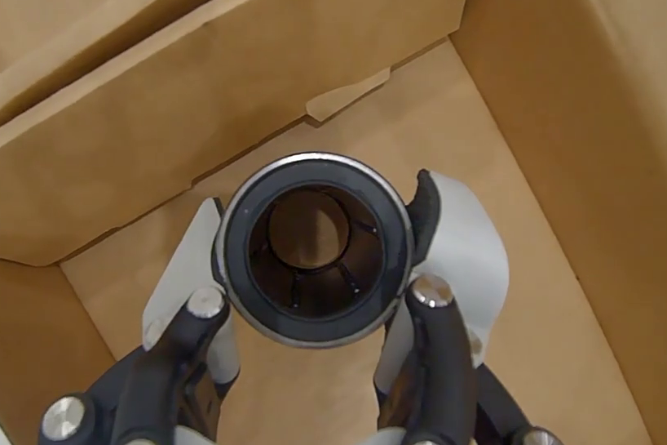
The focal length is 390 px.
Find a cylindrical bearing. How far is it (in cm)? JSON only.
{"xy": [311, 252], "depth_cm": 16.7}
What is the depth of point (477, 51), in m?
0.147
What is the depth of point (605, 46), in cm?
9.9
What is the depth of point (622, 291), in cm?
14.0
